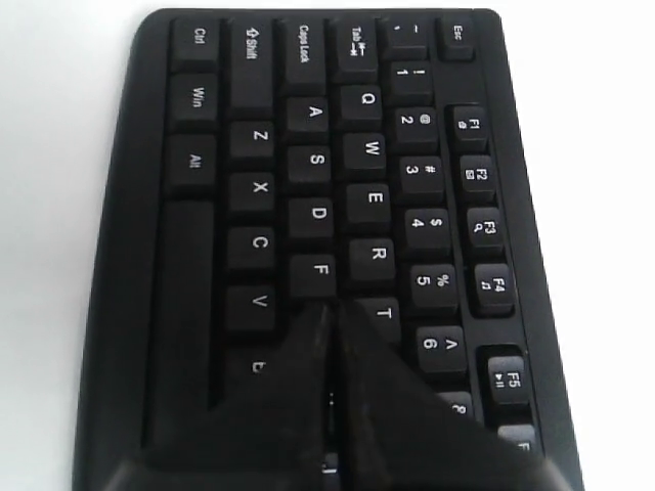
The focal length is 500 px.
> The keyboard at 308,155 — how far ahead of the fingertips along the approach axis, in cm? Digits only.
6.6
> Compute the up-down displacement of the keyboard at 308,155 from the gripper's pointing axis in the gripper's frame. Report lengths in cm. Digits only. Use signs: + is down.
-3.6
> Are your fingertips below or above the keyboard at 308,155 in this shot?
below
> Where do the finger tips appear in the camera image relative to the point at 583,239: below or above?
below
